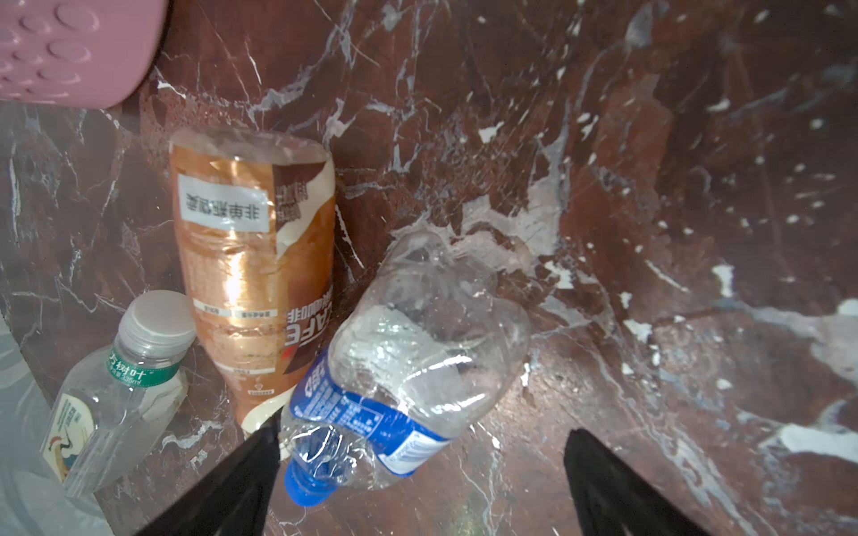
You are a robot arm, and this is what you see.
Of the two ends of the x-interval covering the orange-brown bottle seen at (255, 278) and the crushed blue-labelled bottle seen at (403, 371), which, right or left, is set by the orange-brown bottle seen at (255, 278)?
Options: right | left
left
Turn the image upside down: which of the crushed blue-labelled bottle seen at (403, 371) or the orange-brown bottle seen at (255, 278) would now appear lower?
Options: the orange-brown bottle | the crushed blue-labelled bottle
the orange-brown bottle
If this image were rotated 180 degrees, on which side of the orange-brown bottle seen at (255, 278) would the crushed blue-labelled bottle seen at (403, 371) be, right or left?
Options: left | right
left
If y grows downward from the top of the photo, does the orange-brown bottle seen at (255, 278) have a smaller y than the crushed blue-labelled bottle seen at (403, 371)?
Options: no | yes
yes
